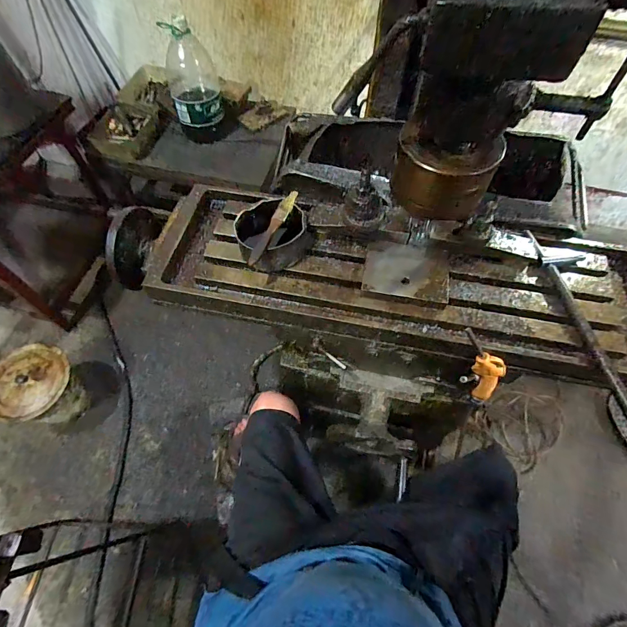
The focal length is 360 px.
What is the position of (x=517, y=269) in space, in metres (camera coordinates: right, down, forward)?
(0.323, -0.069, 0.586)

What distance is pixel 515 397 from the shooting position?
1.309m

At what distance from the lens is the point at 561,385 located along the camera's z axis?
132.9 centimetres

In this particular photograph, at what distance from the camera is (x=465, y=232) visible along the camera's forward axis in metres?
0.573

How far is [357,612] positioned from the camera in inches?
12.91

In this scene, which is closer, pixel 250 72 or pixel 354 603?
pixel 354 603

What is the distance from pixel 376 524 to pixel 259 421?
0.258 meters

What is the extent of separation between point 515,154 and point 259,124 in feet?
3.605

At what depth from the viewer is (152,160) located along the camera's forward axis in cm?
145.7

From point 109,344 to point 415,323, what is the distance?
1.469 metres

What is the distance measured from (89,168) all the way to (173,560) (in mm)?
1540

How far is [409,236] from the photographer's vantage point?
0.581 metres

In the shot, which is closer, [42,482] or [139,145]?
[42,482]

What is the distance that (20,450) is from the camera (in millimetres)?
1267

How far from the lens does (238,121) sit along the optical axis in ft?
4.940

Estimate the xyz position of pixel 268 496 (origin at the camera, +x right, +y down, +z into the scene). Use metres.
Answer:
(-0.074, 0.301, 0.589)

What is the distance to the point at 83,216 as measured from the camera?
5.377ft

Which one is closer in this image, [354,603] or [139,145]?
[354,603]

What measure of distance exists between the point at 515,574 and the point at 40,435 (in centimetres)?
166.3

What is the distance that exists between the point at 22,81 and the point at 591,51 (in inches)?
74.19

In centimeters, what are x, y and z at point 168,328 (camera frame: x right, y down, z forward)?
(-59.7, 6.3, 148.8)

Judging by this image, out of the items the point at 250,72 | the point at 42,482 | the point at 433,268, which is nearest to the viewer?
the point at 433,268

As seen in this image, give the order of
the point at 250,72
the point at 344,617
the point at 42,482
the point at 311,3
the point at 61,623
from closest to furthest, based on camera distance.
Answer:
the point at 344,617
the point at 61,623
the point at 42,482
the point at 311,3
the point at 250,72
